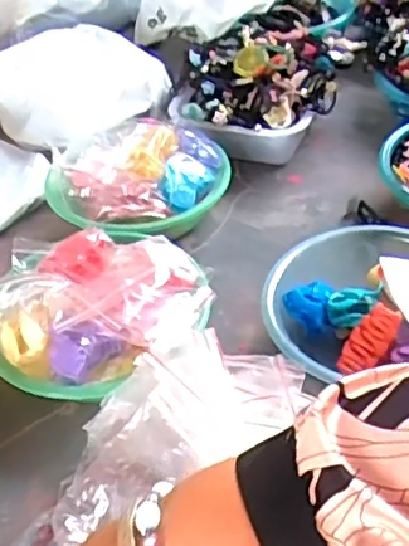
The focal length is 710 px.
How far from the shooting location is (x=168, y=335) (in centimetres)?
70.7

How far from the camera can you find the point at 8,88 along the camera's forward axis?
3.677 ft

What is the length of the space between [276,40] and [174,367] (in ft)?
2.149

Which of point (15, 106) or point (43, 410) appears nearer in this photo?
point (43, 410)

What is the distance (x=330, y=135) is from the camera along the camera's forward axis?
44.08 inches

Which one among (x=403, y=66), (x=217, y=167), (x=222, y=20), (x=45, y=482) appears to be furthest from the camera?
(x=222, y=20)

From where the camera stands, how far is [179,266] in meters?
0.763

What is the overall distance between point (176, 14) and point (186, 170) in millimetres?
548

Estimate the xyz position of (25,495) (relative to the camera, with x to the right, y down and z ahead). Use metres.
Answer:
(-0.169, 0.210, 0.668)

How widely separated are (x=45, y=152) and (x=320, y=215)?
415 millimetres

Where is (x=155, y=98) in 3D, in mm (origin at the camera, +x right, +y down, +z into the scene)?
(-77, -272, 1108)

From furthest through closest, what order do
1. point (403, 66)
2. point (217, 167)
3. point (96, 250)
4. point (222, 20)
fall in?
point (222, 20), point (403, 66), point (217, 167), point (96, 250)

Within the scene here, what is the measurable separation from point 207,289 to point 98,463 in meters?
0.240

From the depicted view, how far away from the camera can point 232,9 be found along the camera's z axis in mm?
1316

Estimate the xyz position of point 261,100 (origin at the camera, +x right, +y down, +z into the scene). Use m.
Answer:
(0.081, -0.247, 1.007)

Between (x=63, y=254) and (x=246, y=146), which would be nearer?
(x=63, y=254)

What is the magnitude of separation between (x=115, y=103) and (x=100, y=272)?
15.64 inches

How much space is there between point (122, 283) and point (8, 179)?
40.6 cm

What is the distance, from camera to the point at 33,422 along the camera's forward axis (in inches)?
29.01

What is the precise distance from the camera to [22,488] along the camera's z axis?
0.679m

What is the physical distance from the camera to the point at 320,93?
1029mm

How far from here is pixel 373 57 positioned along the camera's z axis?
1.124 metres

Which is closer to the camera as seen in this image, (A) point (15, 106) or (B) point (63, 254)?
(B) point (63, 254)
